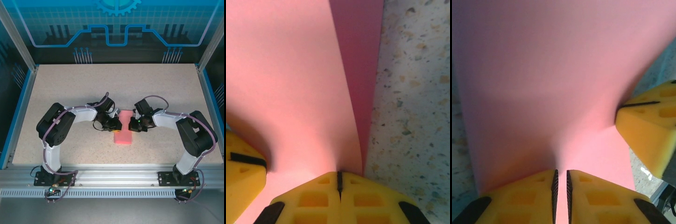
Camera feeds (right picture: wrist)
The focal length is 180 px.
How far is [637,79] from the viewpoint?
115 millimetres

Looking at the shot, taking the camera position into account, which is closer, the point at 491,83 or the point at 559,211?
the point at 491,83

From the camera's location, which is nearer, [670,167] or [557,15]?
[557,15]

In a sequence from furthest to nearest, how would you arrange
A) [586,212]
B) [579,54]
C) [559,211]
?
1. [559,211]
2. [579,54]
3. [586,212]

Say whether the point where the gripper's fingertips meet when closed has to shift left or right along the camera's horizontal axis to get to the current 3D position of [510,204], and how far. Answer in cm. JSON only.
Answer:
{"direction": "left", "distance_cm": 1.7}

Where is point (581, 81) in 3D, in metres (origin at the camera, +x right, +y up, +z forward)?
(0.008, 0.013, 0.081)

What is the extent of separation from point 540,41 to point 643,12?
0.212ft

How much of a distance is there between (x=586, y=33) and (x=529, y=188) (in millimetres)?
65

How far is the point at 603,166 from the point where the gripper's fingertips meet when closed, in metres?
0.045

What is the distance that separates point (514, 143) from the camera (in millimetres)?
69

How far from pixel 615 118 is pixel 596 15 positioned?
63 mm

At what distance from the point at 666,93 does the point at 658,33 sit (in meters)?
0.037

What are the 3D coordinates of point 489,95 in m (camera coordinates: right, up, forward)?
(-0.023, 0.005, 0.056)

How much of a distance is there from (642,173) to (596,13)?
179 mm

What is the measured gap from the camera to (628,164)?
0.516 feet

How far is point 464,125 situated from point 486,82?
1.5 centimetres

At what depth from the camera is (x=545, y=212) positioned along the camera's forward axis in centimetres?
5.5

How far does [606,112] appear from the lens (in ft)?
0.342

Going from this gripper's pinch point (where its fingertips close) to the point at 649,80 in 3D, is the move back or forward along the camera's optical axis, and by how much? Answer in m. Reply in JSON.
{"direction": "forward", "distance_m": 0.034}

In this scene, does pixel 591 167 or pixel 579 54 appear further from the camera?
pixel 591 167

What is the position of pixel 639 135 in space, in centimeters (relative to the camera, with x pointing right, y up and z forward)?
(4.1, -1.3, 9.9)

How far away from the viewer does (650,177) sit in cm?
22.4

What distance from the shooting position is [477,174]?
6.4 centimetres

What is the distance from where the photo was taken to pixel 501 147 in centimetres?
6.6

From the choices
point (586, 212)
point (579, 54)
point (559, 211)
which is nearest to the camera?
point (586, 212)

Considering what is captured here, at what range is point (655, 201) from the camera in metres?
0.306

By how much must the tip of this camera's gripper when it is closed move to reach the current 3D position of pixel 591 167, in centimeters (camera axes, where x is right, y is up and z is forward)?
(1.8, -0.1, 2.3)
